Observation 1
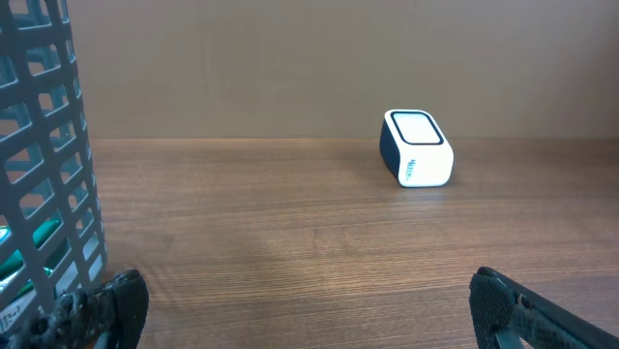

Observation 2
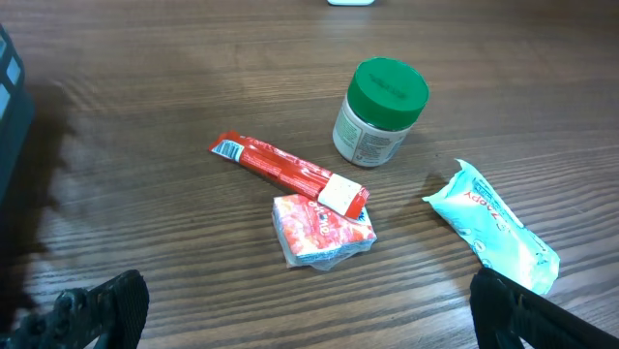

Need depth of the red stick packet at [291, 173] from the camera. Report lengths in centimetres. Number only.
26.2
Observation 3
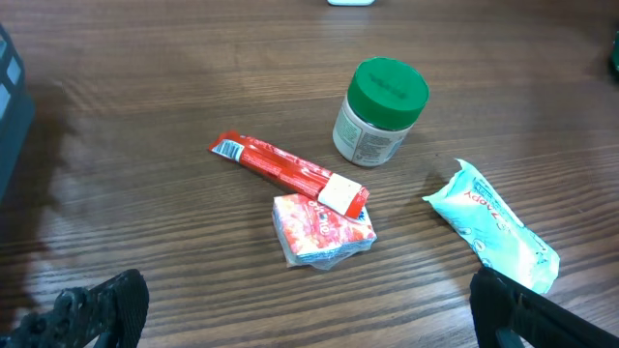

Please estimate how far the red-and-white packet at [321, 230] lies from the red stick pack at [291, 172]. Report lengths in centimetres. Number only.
5.5
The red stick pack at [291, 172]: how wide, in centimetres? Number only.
2.6
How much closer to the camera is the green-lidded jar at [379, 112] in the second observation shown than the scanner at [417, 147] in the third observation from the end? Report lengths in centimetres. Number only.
22.3
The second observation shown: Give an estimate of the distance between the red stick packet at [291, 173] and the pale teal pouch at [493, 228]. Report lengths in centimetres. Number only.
18.0
